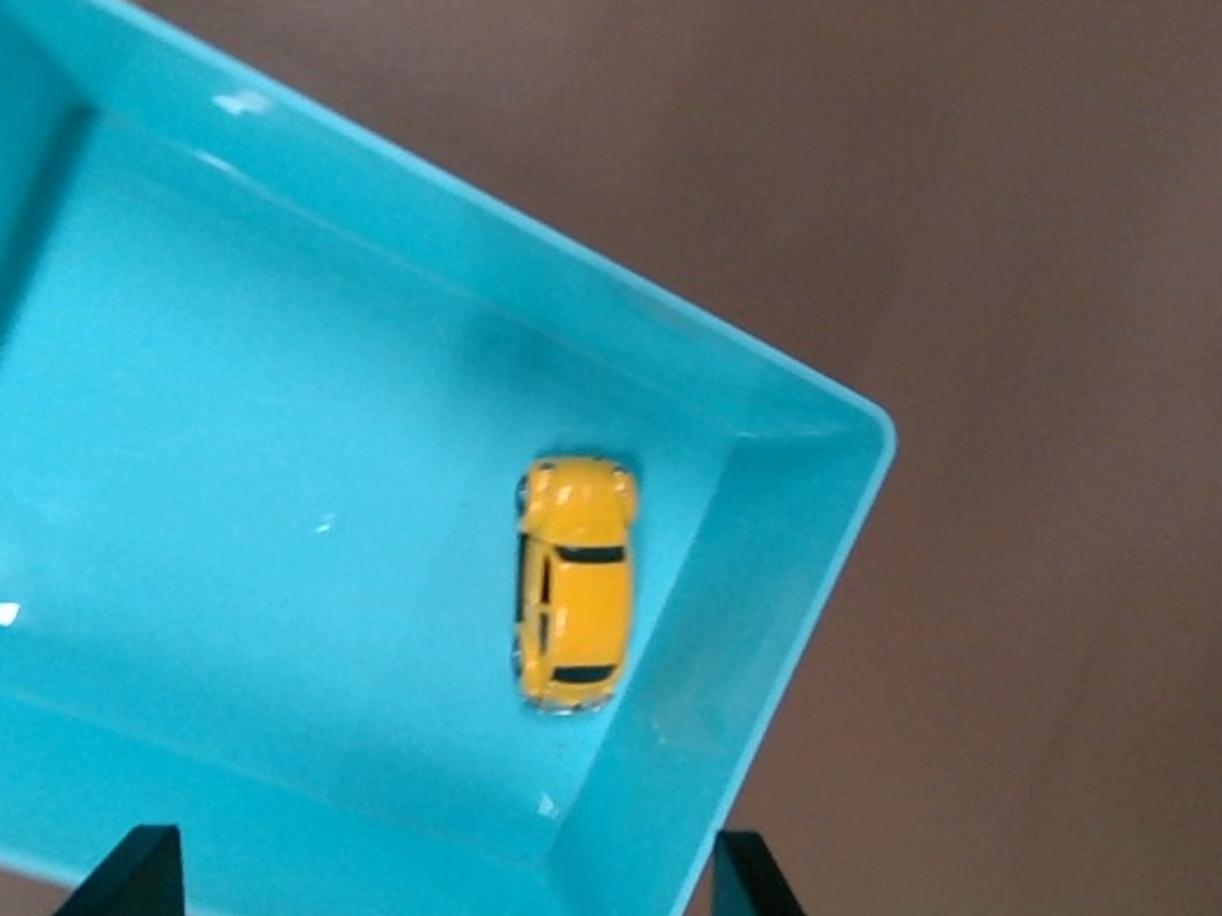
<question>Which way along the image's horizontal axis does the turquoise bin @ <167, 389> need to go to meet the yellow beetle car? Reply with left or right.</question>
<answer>right</answer>
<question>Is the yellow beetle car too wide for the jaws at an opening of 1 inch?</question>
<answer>yes</answer>
